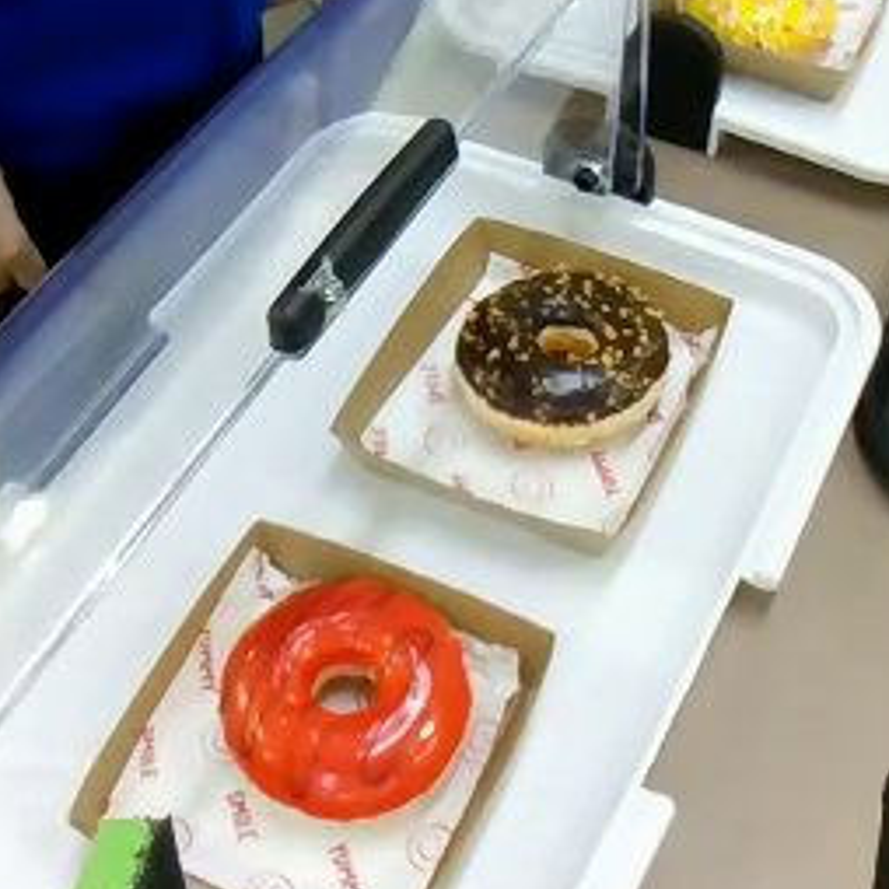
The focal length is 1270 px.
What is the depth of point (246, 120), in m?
0.428
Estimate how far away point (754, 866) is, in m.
0.438
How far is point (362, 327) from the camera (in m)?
0.595
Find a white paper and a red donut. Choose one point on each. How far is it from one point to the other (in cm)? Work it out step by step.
White paper: at (351, 883), depth ≈ 43.8 cm
Red donut: at (344, 768), depth ≈ 43.0 cm
Difference in the image plane ≈ 4.6 cm
Depth difference = 43.8 - 43.0 = 0.8 cm
Total distance = √(difference in the image plane² + depth difference²) = √(4.6² + 0.8²) = 4.7 cm
